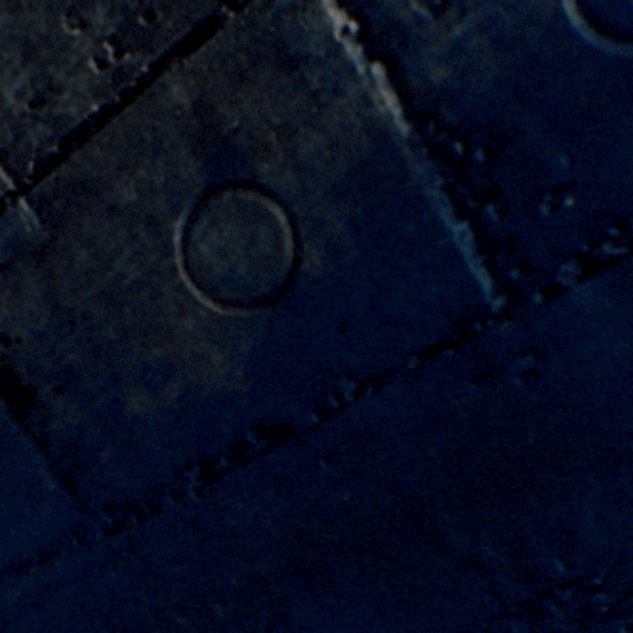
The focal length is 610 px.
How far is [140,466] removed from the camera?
2.07ft

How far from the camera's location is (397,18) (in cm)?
54

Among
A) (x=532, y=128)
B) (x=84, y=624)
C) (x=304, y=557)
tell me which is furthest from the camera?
(x=84, y=624)

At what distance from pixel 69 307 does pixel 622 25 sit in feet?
1.72

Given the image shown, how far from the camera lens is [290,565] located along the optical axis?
2.06ft

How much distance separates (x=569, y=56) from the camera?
53 cm

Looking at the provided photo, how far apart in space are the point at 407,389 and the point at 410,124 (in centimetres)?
23

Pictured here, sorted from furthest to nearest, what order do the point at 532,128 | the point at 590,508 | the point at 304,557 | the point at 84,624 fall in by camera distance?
the point at 84,624
the point at 304,557
the point at 590,508
the point at 532,128

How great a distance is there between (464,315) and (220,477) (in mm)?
291

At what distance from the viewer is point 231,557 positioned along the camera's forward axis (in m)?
0.64

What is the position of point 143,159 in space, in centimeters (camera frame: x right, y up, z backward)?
(-16, 14, -58)

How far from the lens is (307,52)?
553 mm

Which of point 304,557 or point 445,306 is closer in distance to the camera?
point 445,306

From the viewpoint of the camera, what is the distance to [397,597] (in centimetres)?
62

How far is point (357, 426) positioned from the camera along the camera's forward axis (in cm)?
60

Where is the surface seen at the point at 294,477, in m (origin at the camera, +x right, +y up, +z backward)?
(-0.02, -0.17, -0.61)

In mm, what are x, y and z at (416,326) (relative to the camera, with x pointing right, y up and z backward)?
(88, -14, -577)

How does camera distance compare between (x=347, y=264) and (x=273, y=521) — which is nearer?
(x=347, y=264)

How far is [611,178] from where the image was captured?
544 mm

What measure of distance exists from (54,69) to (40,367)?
0.29 metres

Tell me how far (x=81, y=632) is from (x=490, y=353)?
0.58 meters

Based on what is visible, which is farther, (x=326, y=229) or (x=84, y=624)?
(x=84, y=624)

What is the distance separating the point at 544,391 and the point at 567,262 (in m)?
0.11
